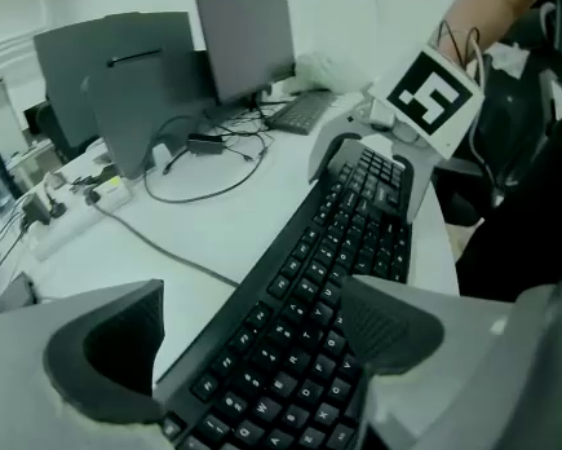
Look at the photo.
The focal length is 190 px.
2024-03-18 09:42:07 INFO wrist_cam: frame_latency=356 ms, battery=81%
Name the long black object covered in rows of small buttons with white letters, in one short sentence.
It is a black computer keyboard.
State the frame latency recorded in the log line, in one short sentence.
The recorded frame latency is 356 ms.
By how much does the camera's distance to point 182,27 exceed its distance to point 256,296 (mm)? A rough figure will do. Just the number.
291
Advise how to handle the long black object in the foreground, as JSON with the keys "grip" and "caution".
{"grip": "Hold it by the edges of its frame and keep it level", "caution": "Avoid pressing the keys and do not pull on any attached cable"}
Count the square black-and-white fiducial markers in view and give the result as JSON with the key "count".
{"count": 1}
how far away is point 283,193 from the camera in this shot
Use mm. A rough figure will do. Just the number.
327
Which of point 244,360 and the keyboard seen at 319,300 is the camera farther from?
keyboard seen at 319,300
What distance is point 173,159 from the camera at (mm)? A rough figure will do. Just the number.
426
